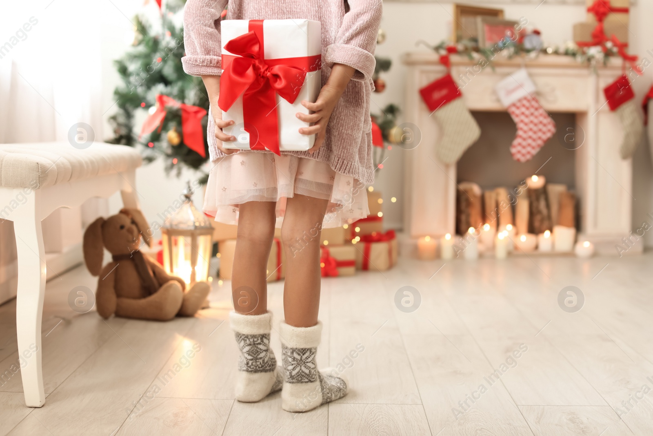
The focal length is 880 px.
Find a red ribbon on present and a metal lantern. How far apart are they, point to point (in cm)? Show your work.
Red ribbon on present: at (260, 83), depth ~ 173.9 cm
Metal lantern: at (187, 242), depth ~ 267.1 cm
Difference in the image plane ~ 44.7 cm
Depth difference = 267.1 - 173.9 = 93.2 cm
Straight-line distance = sqrt(difference in the image plane**2 + depth difference**2) = sqrt(44.7**2 + 93.2**2) = 103.4 cm
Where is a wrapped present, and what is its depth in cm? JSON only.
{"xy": [269, 81], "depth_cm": 173.6}
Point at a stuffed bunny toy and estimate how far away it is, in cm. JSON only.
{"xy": [134, 272], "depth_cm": 253.3}
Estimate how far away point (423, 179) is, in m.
3.590
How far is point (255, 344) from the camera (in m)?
1.943
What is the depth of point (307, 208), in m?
1.879
